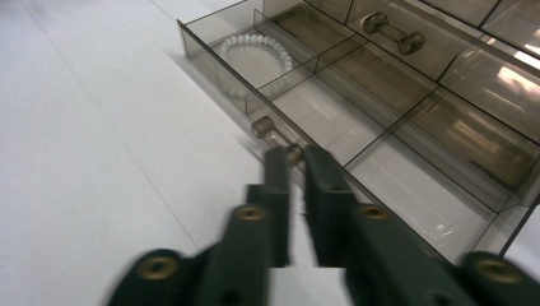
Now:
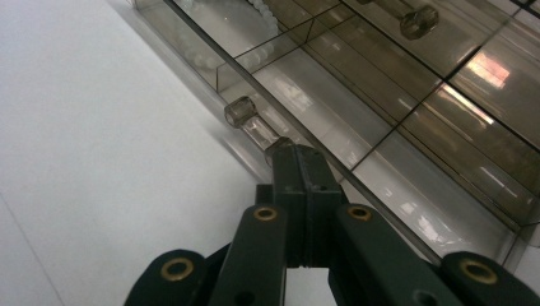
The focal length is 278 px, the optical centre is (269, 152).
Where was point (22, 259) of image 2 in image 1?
[159, 207]
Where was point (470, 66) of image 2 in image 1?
[452, 70]
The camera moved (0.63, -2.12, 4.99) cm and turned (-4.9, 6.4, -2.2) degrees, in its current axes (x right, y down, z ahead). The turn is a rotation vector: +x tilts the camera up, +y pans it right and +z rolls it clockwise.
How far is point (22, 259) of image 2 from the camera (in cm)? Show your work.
Same point in image 1: (159, 207)
Lens distortion: small
Corrected for the turn = (159, 207) rotated by (4.9, -6.4, 2.2) degrees = (121, 180)
Parallax in x = 121 - 22 = 99 px
Pixels from centre = 121 - 269 = -148 px
Depth = (focal length * move right - pixels from centre * move ahead) / parallax = (278 * 0.63 - (-148) * 4.99) / 99 = (175.14 - (-738.52)) / 99 = 913.66 / 99 = 9.2 cm
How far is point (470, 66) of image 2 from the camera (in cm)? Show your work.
Same point in image 1: (452, 70)
Lens distortion: small
Corrected for the turn = (452, 70) rotated by (4.9, -6.4, 2.2) degrees = (418, 56)
Parallax in x = 418 - 470 = -52 px
Pixels from centre = 418 - 269 = 149 px
Depth = (focal length * move right - pixels from centre * move ahead) / parallax = (278 * 0.63 - 149 * 4.99) / (-52) = (175.14 - 743.51) / (-52) = -568.37 / (-52) = 10.9 cm
